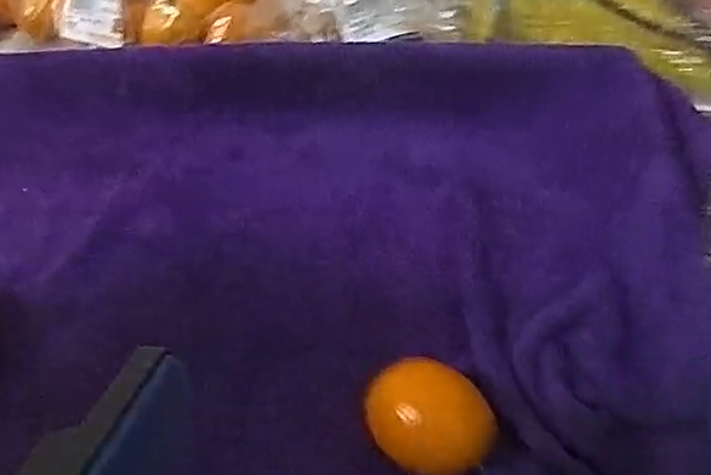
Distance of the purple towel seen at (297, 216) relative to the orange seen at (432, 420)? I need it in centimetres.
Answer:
Estimated: 11.3 cm.
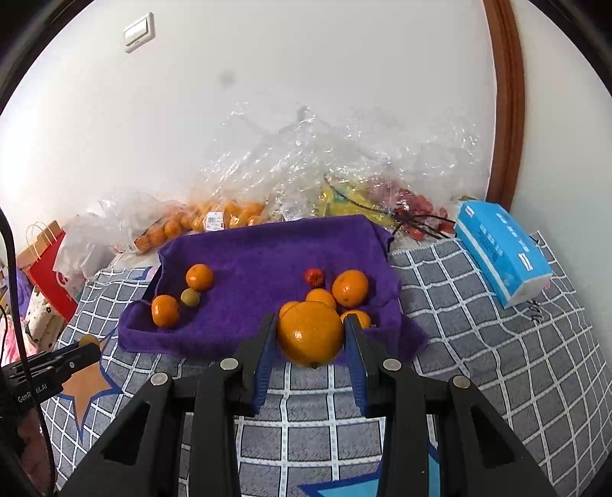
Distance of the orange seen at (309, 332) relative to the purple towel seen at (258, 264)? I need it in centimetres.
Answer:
Estimated: 25.1 cm.
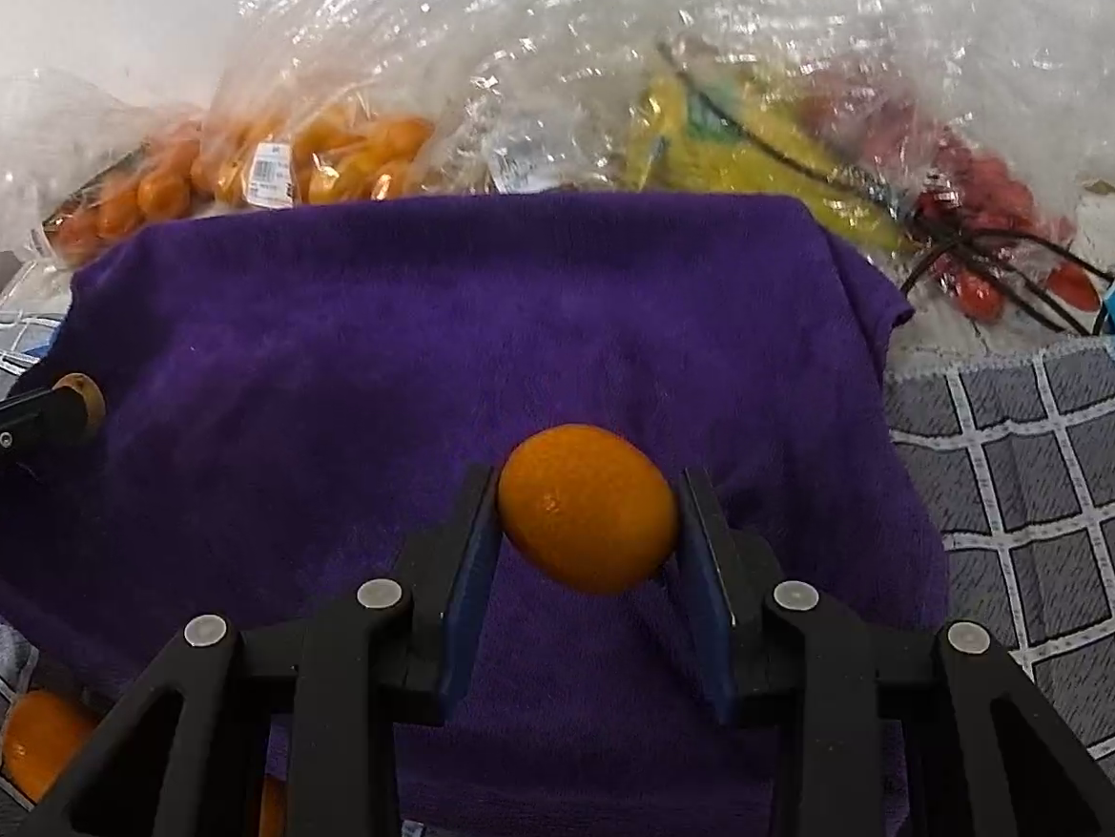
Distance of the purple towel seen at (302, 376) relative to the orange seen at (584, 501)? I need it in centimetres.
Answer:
Estimated: 15.6 cm.
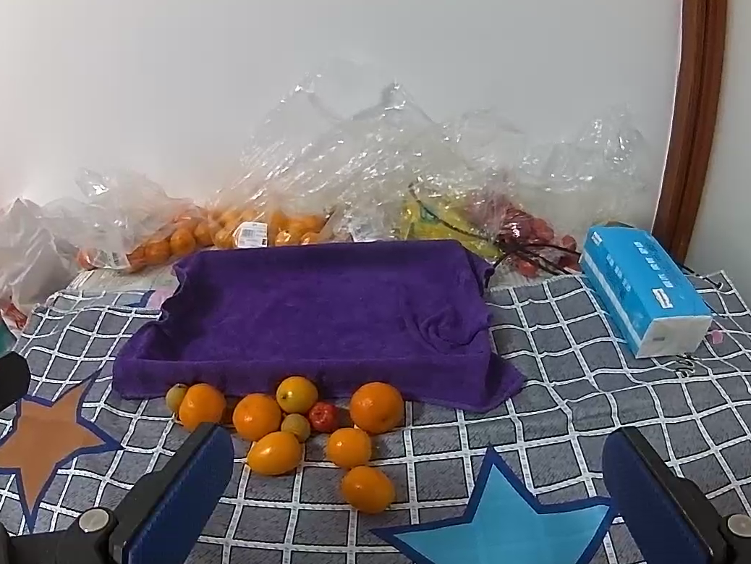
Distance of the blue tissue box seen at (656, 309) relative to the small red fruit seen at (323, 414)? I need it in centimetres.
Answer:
Estimated: 30.9 cm.
